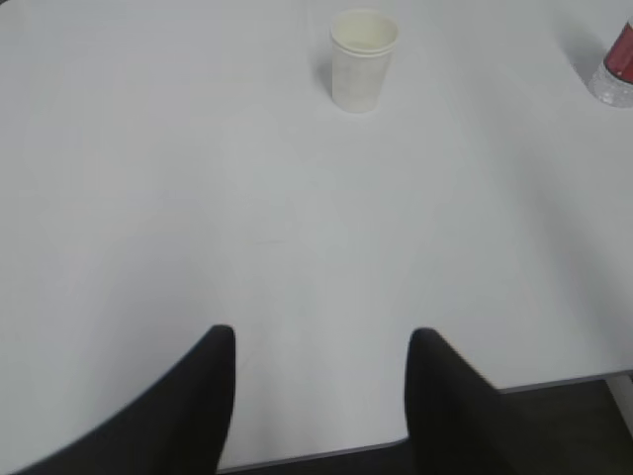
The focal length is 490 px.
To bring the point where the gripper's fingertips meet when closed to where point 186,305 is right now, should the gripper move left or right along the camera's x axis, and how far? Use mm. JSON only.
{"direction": "left", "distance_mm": 106}

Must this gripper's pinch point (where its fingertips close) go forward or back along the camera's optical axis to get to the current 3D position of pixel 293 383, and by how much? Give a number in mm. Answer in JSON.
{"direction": "forward", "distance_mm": 236}

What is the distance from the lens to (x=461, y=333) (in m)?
0.385

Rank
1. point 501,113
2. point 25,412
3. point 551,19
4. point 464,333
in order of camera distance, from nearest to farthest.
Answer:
point 25,412, point 464,333, point 501,113, point 551,19

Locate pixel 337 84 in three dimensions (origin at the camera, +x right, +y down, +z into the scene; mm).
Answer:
(22, -144, 512)

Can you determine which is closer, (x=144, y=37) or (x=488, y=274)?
(x=488, y=274)

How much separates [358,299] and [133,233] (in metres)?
0.204

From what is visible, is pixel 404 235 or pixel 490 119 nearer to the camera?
pixel 404 235

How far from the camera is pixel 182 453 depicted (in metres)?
0.077

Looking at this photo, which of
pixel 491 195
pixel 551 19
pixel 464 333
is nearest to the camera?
pixel 464 333

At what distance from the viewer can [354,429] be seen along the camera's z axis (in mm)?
340

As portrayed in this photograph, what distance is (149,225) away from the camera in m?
0.433

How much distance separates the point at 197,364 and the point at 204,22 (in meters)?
0.608

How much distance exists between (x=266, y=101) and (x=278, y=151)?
0.078 metres

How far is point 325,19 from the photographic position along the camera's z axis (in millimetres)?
638

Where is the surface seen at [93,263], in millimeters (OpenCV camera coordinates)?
(-185, 35, 407)

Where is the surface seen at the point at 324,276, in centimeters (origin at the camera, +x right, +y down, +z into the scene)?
(0.7, 4.7, 41.0)

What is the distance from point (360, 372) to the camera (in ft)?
1.193

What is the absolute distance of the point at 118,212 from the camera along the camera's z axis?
1.440 feet

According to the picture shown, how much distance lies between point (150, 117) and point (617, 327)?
0.475 metres

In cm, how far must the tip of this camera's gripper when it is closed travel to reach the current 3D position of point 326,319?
27.1

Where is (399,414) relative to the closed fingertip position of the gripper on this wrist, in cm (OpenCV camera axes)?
(5.6, 10.5, 22.7)

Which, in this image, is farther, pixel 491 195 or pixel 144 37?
pixel 144 37

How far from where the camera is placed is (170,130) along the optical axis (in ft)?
1.655

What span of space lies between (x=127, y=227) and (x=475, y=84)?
1.359 feet

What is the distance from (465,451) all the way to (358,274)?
332 millimetres

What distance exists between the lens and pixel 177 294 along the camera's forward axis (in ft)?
1.293
